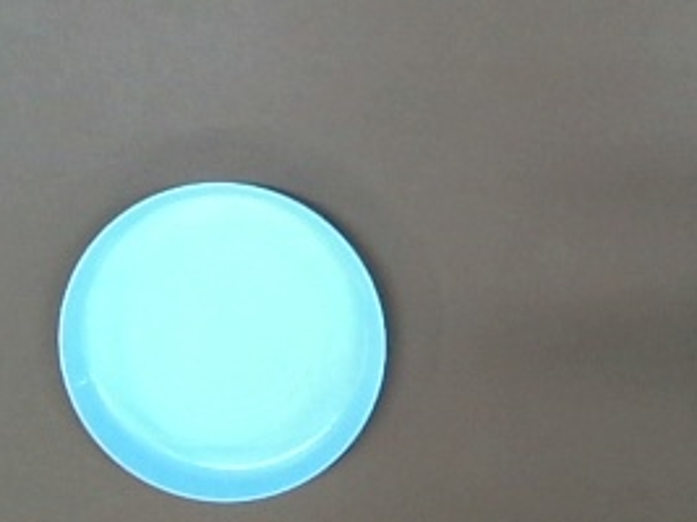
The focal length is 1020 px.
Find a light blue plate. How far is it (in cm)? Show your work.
Location: (220, 309)
Opposite edges: (61, 341), (385, 341)
Span in the image = 385 − 61 = 324 px
Actual span ≈ 18.6 cm
Distance from the camera = focal length × actual span / span in the image = 1020 × 18.6 / 324 = 58.6 cm
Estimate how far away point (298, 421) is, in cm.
59.4
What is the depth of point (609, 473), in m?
0.604
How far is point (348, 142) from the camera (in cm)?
58.1
